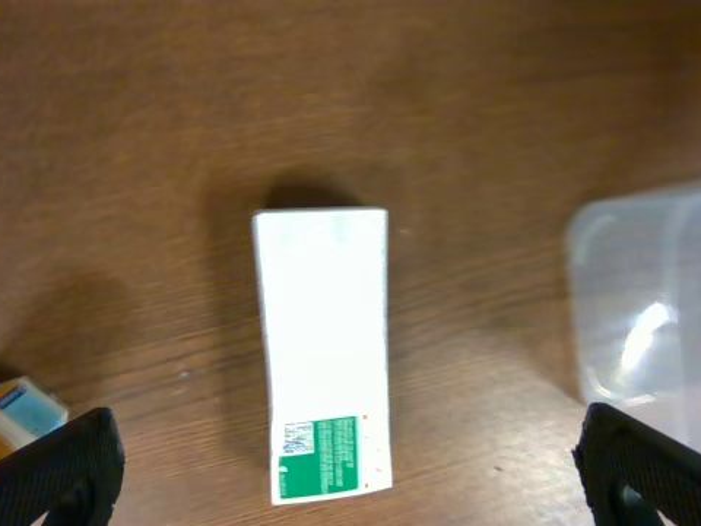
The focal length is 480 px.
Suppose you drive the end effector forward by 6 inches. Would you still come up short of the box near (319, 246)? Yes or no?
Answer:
No
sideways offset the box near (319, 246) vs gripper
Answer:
Left 14 millimeters
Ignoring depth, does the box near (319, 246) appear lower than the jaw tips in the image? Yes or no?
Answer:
No
